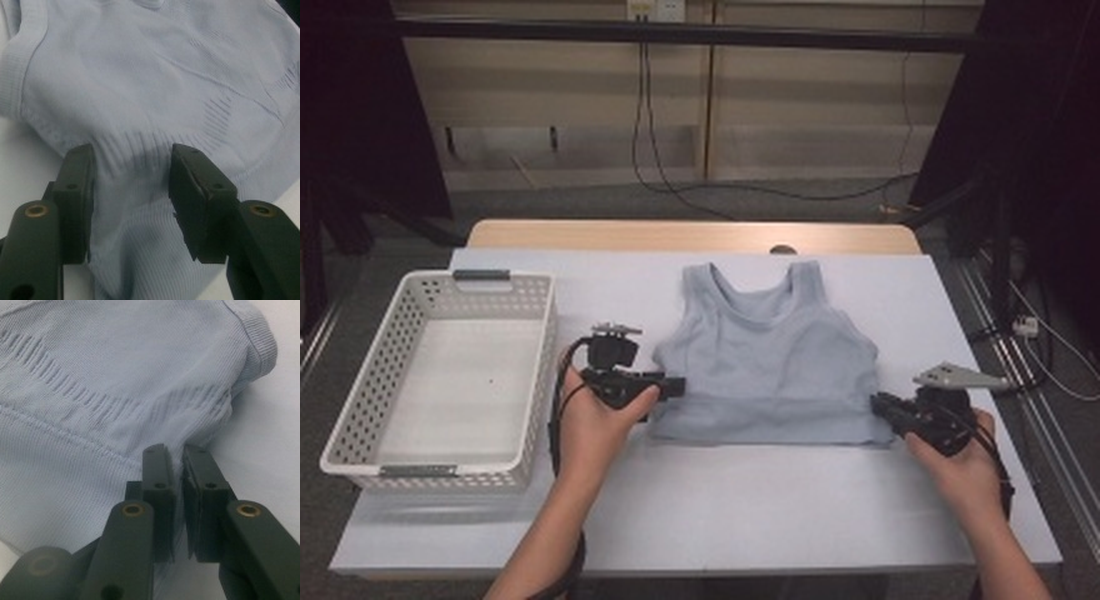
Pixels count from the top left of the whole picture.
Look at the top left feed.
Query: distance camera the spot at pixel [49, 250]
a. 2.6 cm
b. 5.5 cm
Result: b. 5.5 cm
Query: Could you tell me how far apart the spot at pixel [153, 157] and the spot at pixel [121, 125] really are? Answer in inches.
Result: 0.6 in
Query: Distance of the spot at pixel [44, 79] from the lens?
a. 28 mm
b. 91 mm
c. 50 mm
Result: b. 91 mm
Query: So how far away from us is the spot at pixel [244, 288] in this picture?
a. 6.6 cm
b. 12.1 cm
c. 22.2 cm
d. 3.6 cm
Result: a. 6.6 cm
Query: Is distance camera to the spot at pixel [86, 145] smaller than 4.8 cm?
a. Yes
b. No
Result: b. No
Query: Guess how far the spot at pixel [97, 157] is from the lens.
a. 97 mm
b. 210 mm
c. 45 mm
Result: a. 97 mm
